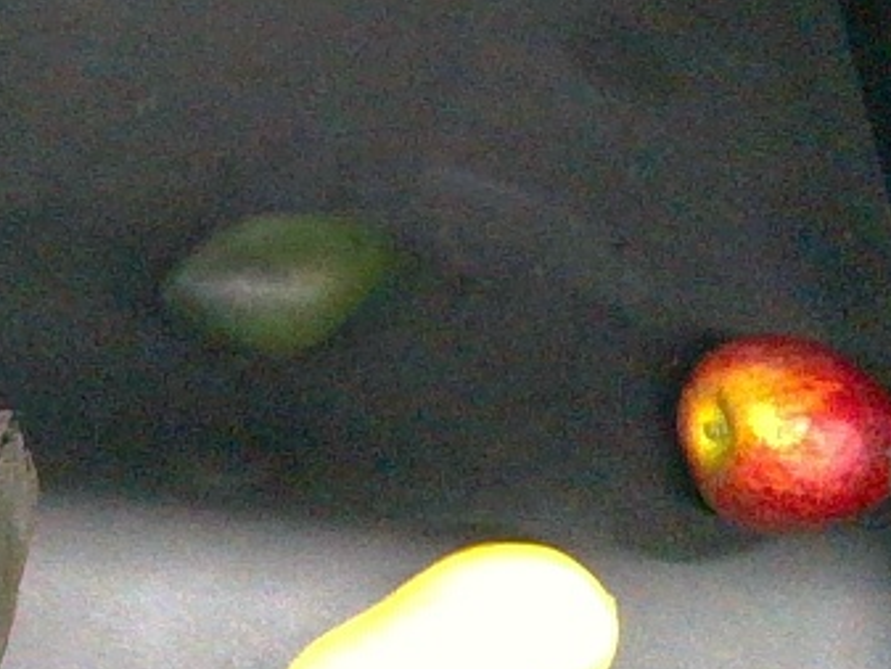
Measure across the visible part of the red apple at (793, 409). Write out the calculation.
True size: about 7.4 cm
Endpoints: (793, 337), (793, 530)
Size in the image = 530 - 337 = 193 px
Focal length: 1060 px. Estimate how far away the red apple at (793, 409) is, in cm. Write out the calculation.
Distance from the camera = focal length * true size / size in the image = 1060 * 7.4 / 193 = 40.6 cm
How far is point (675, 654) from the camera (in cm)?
38.9
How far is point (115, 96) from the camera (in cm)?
49.1
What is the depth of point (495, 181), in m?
0.50
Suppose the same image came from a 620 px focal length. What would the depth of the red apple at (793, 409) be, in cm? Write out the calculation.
Distance from the camera = focal length * true size / size in the image = 620 * 7.4 / 193 = 23.8 cm
